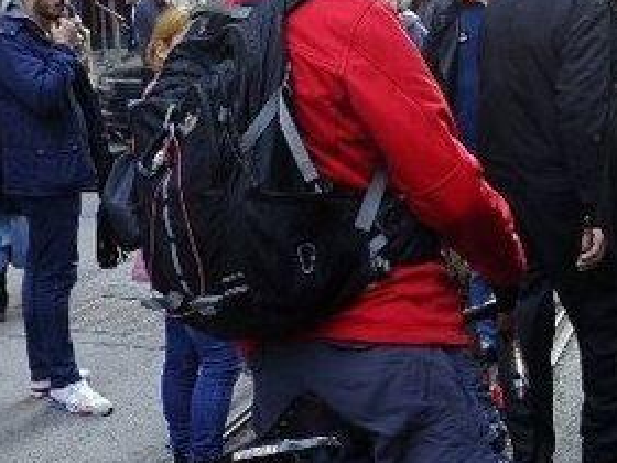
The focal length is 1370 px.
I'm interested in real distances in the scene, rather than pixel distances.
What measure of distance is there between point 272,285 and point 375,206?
257mm

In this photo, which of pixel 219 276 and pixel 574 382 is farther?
pixel 574 382

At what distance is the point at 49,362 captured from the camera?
6303 mm

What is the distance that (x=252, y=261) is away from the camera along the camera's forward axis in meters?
2.47

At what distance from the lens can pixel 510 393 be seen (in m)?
4.36

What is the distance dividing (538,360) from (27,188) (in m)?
2.33

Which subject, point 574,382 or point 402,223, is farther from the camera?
point 574,382

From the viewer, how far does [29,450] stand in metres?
5.79

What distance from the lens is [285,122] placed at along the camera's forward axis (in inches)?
97.8

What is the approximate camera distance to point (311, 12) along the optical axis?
253 cm

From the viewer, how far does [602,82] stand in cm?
470

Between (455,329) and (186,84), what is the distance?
2.31ft

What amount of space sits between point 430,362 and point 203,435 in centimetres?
245

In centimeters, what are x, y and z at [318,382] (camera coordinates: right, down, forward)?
(2, 29, 265)

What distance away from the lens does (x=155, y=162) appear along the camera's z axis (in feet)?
8.40

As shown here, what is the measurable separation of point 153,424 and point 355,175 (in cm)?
379

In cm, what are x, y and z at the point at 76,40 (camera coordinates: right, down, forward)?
(-102, -83, 597)

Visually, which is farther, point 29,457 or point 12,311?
point 12,311

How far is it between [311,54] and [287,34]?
0.22 ft

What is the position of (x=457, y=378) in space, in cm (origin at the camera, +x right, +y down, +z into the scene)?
(29, 28, 266)

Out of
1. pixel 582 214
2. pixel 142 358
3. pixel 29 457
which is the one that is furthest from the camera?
pixel 142 358

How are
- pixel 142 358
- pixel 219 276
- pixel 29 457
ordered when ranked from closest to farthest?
pixel 219 276 → pixel 29 457 → pixel 142 358

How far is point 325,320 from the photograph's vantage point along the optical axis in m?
2.60
